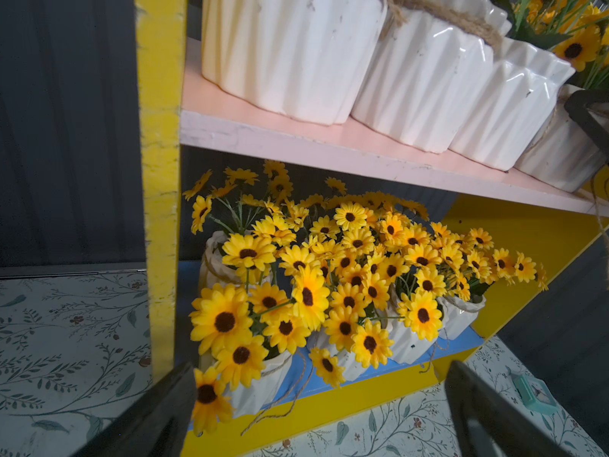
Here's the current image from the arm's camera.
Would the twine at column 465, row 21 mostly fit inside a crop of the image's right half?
yes

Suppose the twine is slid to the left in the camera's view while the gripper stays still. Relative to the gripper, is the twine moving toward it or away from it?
toward it

